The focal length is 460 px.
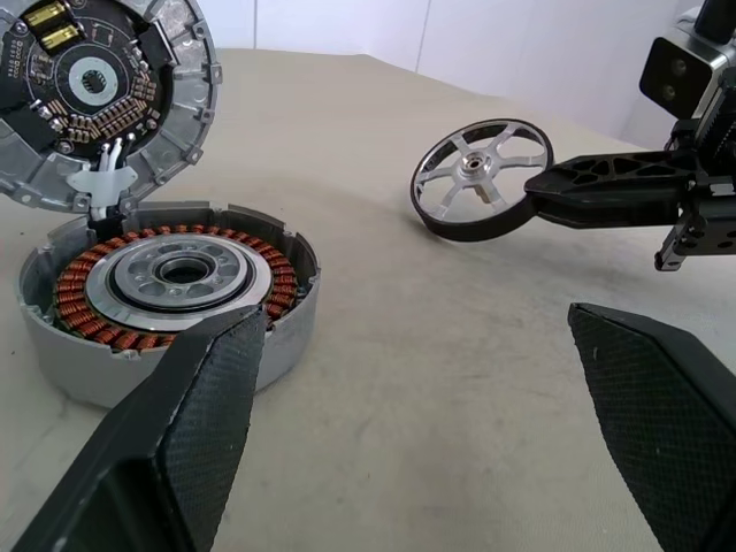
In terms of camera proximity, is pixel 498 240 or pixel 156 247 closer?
pixel 156 247

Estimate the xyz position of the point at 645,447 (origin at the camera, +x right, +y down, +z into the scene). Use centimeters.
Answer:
(4.5, 2.8, 7.4)

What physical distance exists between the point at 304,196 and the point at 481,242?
102 mm

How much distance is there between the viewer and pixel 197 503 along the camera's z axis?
0.064 meters

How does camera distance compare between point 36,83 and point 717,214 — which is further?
point 717,214

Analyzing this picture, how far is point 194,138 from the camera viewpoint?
6.34 inches

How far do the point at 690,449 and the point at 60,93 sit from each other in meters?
0.164

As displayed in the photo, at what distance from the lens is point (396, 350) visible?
16.1 centimetres

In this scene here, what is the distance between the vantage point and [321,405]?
134 mm

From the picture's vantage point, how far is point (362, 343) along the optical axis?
161 millimetres

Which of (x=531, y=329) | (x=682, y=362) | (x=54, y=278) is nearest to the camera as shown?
(x=682, y=362)

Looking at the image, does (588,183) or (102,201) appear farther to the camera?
(588,183)

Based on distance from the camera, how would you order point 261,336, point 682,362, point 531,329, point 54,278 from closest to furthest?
point 682,362 < point 261,336 < point 54,278 < point 531,329

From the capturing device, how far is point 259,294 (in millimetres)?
136

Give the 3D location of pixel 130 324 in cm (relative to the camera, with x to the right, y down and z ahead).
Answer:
(-6.3, 1.2, 11.8)

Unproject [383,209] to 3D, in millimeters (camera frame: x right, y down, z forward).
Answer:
(7, -39, 257)

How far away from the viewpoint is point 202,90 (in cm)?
15.2

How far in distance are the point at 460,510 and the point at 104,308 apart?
107mm

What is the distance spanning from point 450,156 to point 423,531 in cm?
21.3

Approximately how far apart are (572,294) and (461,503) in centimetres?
12.6

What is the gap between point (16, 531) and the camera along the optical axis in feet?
0.297

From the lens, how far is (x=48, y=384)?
0.124m
